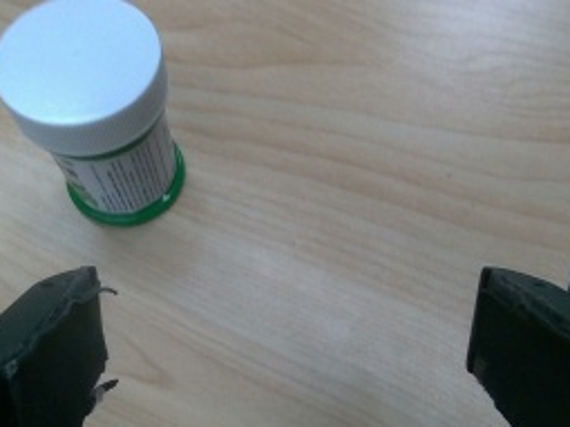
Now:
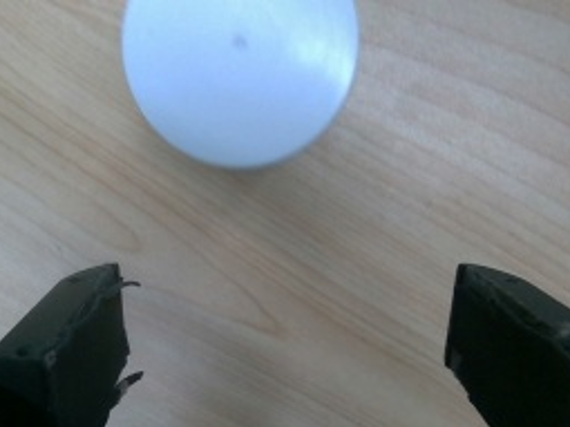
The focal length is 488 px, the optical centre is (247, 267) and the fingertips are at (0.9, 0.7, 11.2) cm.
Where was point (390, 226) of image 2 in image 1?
[260, 267]
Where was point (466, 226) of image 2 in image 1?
[330, 260]
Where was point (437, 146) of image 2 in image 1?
[289, 199]
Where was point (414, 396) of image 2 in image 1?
out of view
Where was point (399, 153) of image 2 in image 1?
[258, 207]
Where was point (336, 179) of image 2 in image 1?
[206, 233]
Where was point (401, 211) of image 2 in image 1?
[269, 253]
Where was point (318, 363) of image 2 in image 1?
[210, 413]
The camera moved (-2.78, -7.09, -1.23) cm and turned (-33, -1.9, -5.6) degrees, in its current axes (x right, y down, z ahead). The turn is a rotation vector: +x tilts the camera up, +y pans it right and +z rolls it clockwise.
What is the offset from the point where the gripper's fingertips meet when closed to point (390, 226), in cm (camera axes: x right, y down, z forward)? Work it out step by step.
Match in image 1: (260, 267)
Lens distortion: small
With the camera's turn undone = (260, 267) rotated by (33, 1.9, 5.6) degrees = (297, -47)
Shift in y = -47 - 226 = -273 px
Pixels from centre = -47 - 267 = -314 px
Depth = (focal length * move down - pixels from centre * move ahead) / shift = (488 * (-7.09) - (-314) * (-1.23)) / (-273) = (-3459.92 - 386.22) / (-273) = -3846.14 / (-273) = 14.1 cm
Right of the camera = (x - centre x) * depth / focal length = (390 - 247) * 14.1 / 488 = 4.1 cm
Down from the camera = (y - centre y) * depth / focal length = (226 - 267) * 14.1 / 488 = -1.2 cm
Offset = (right, down, depth) - fingertips = (4.1, -1.2, 14.1) - (0.9, 0.7, 11.2) = (3.2, -1.9, 2.9) cm
Between the fingers? no
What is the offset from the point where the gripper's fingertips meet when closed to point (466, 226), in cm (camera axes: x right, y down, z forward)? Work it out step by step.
Match in image 1: (330, 260)
Lens distortion: small
With the camera's turn undone = (330, 260) rotated by (33, 1.9, 5.6) degrees = (382, -49)
Shift in y = -49 - 226 = -275 px
Pixels from centre = -49 - 267 = -316 px
Depth = (focal length * move down - pixels from centre * move ahead) / shift = (488 * (-7.09) - (-316) * (-1.23)) / (-275) = (-3459.92 - 388.68) / (-275) = -3848.6 / (-275) = 14.0 cm
Right of the camera = (x - centre x) * depth / focal length = (466 - 247) * 14.0 / 488 = 6.3 cm
Down from the camera = (y - centre y) * depth / focal length = (226 - 267) * 14.0 / 488 = -1.2 cm
Offset = (right, down, depth) - fingertips = (6.3, -1.2, 14.0) - (0.9, 0.7, 11.2) = (5.4, -1.9, 2.8) cm
Between the fingers? no
